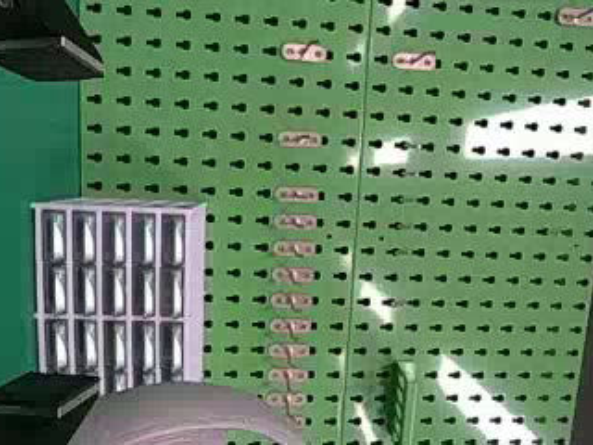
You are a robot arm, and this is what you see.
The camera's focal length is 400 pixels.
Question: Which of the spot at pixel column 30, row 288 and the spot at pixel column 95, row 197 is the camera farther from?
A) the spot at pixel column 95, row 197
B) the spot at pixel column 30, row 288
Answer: A)

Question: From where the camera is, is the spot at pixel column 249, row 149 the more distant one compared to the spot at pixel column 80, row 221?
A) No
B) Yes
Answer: B)

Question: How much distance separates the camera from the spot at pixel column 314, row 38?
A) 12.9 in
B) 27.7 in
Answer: B)

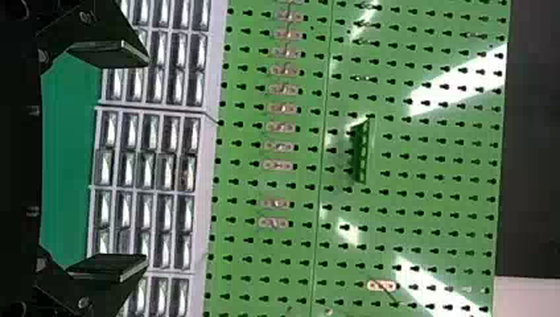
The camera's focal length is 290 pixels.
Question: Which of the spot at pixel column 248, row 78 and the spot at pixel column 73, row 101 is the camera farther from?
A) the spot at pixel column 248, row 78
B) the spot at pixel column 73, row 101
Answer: A)

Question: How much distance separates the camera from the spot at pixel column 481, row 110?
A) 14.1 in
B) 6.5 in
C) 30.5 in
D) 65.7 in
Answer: C)

